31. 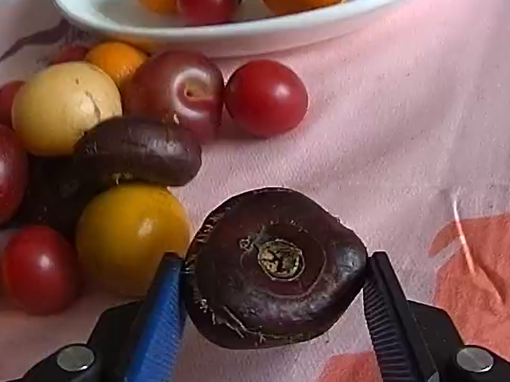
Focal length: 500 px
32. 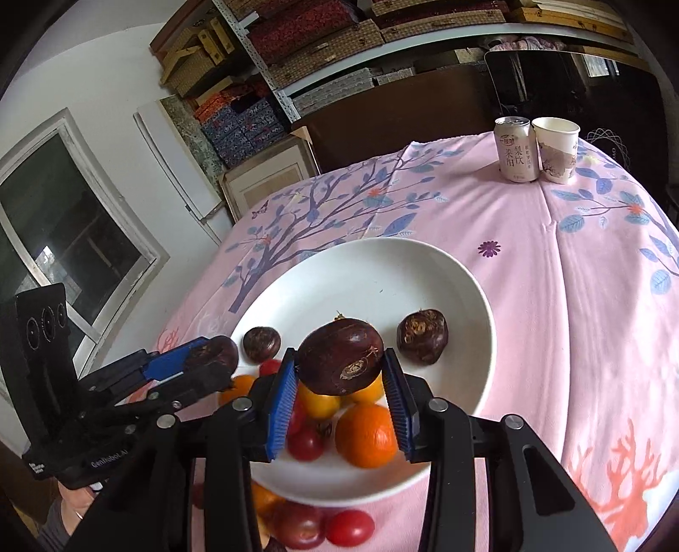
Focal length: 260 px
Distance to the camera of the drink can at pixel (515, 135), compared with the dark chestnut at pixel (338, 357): farther.
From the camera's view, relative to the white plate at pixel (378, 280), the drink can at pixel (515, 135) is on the right.
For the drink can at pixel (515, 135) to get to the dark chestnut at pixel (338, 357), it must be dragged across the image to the left.
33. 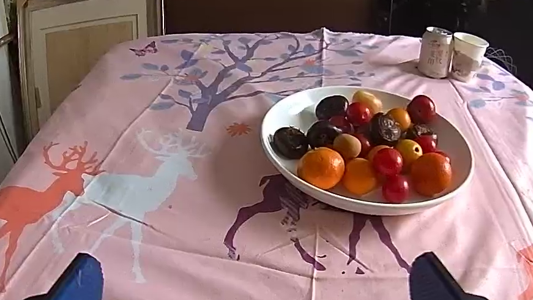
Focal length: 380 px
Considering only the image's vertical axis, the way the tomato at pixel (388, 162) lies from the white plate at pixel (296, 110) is down.
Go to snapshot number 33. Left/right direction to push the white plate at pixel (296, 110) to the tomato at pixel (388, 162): right.
